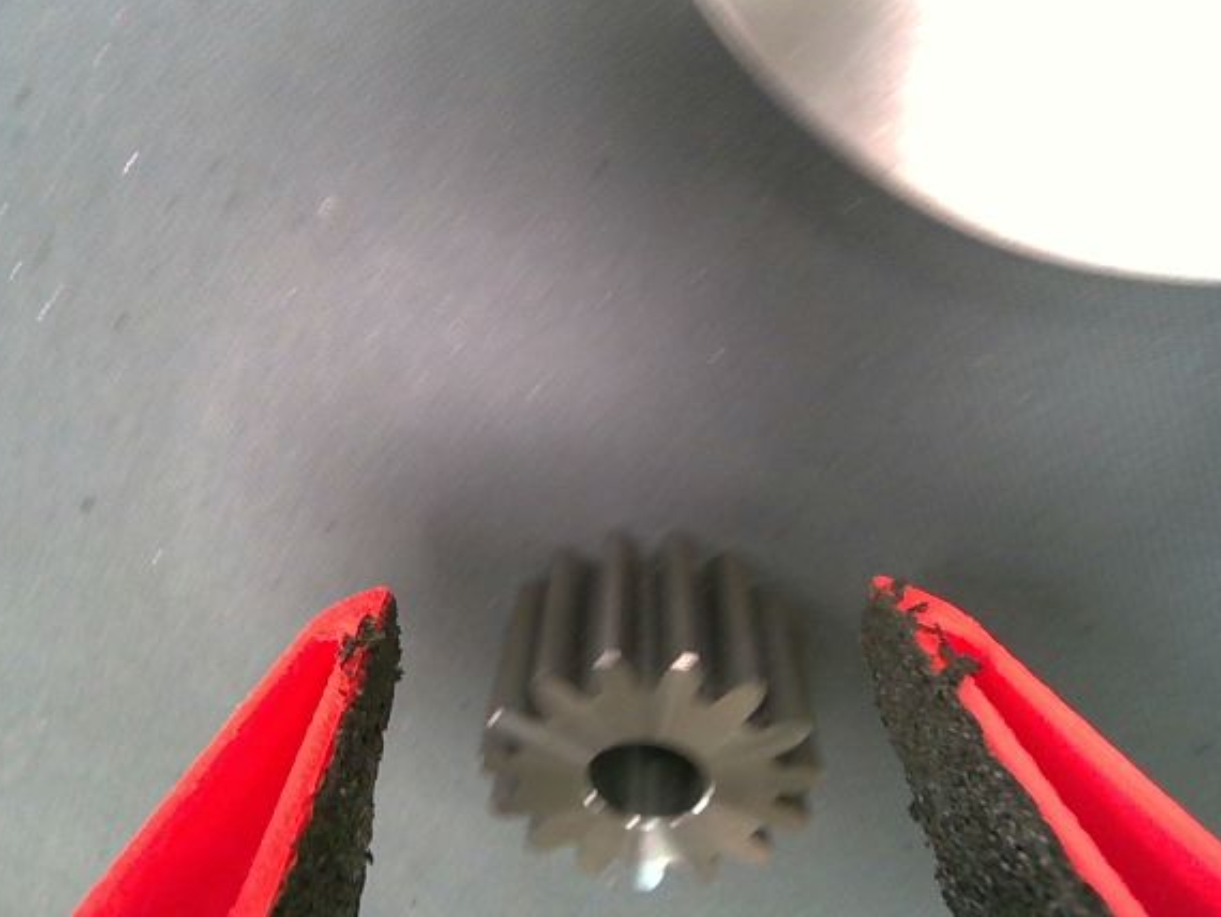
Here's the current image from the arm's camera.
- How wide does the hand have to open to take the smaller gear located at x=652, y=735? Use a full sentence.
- A grasp on the smaller gear located at x=652, y=735 requires a jaw opening of about 39 millimetres.
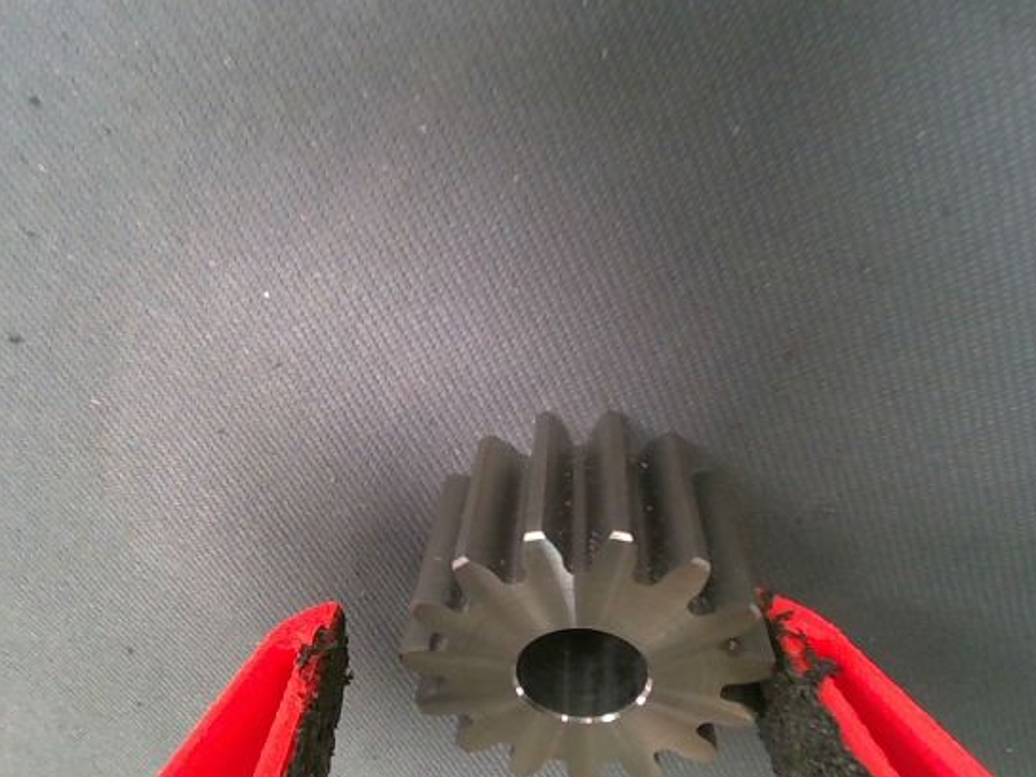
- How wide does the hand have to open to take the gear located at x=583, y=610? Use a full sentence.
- A grasp on the gear located at x=583, y=610 requires a jaw opening of about 39 millimetres.
